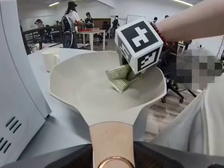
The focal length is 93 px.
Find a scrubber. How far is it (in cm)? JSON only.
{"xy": [120, 76], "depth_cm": 30.4}
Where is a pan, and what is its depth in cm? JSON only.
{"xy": [81, 83], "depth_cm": 32.6}
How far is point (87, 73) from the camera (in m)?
0.34
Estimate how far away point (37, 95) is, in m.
0.16
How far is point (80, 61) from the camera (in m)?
0.32
